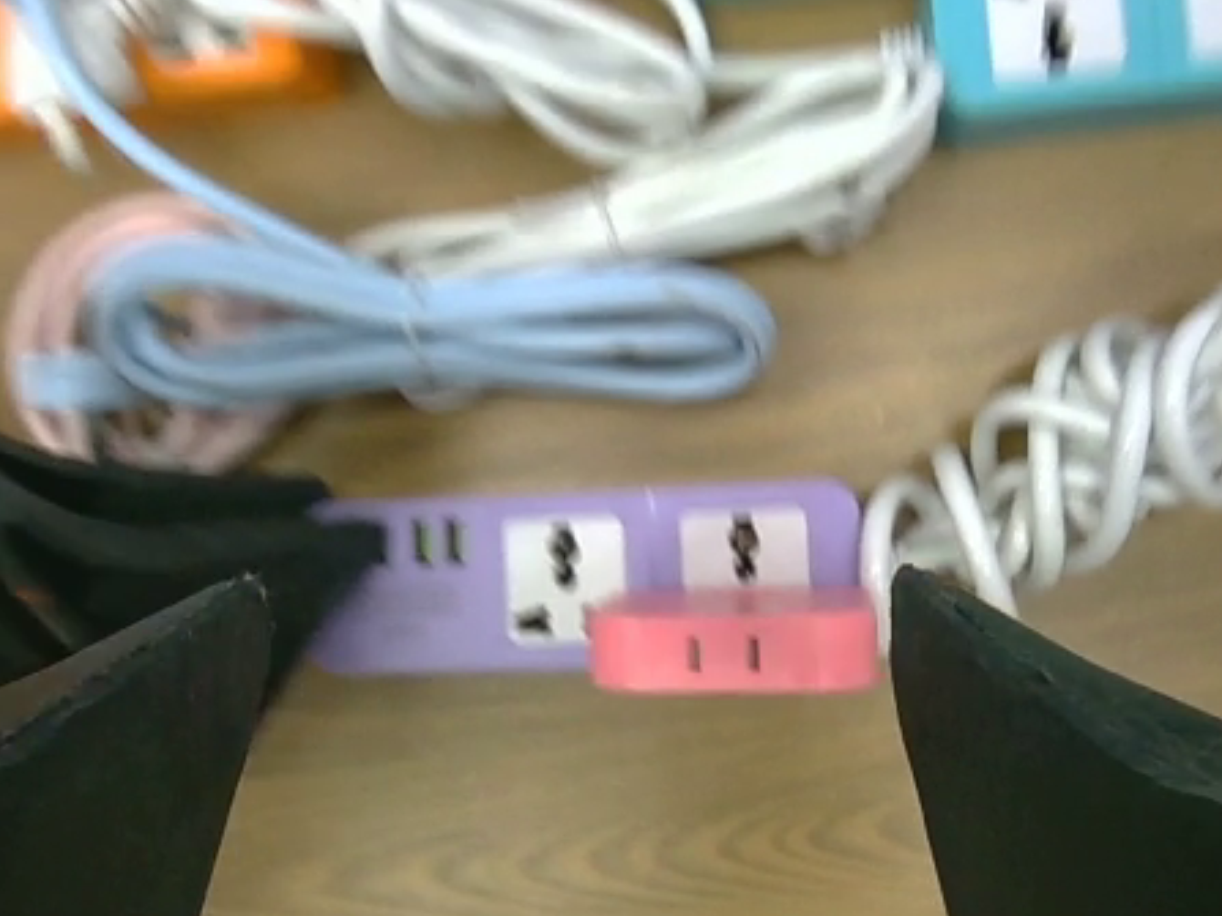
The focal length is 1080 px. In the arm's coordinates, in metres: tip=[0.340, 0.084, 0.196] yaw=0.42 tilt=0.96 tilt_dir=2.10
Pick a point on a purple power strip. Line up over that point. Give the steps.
Purple power strip: pixel (487, 578)
Where the gripper would land: (681, 572)
Offset right in the image ≈ -0.053 m
Offset up in the image ≈ -0.001 m
Image right, in the arm's axes = (cos(yaw), sin(yaw)) = (cos(0.42), sin(0.42)) = (0.913, 0.408)
Image up, in the arm's axes = (-sin(yaw), cos(yaw)) = (-0.408, 0.913)
Move = offset right × image right + offset up × image up = -0.053 × (0.913, 0.408) + (-0.001) × (-0.408, 0.913) = (-0.048, -0.023) m
New position = tip + move = (0.340, 0.084) + (-0.048, -0.023) = (0.292, 0.061) m
Length of the move = √((-0.048)² + (-0.023)²) = 0.053 m
Lined up to begin with (within 0.02 m)? 0.053 ≥ 0.02, so no
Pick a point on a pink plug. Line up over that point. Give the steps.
Pink plug: pixel (671, 643)
Where the gripper would land: (681, 572)
Offset right in the image ≈ 0.000 m
Offset up in the image ≈ -0.017 m
Image right, in the arm's axes = (cos(yaw), sin(yaw)) = (cos(0.42), sin(0.42)) = (0.913, 0.408)
Image up, in the arm's axes = (-sin(yaw), cos(yaw)) = (-0.408, 0.913)
Move = offset right × image right + offset up × image up = 0.000 × (0.913, 0.408) + (-0.017) × (-0.408, 0.913) = (0.007, -0.016) m
New position = tip + move = (0.340, 0.084) + (0.007, -0.016) = (0.347, 0.068) m
Length of the move = √(0.007² + (-0.016)²) = 0.017 m
Lined up to begin with (within 0.02 m)? 0.017 < 0.02, so yes
